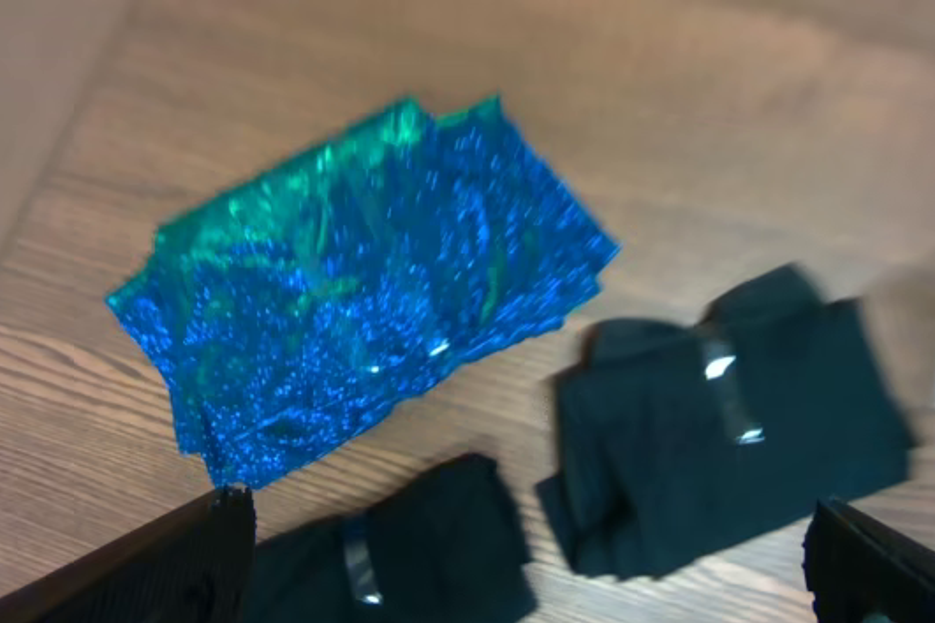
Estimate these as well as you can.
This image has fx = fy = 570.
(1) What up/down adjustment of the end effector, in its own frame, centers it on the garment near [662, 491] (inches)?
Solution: Down: 5.9 inches
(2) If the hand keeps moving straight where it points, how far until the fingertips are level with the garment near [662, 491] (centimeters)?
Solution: 16.7 centimeters
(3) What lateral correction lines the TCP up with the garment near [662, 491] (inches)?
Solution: Right: 2.9 inches
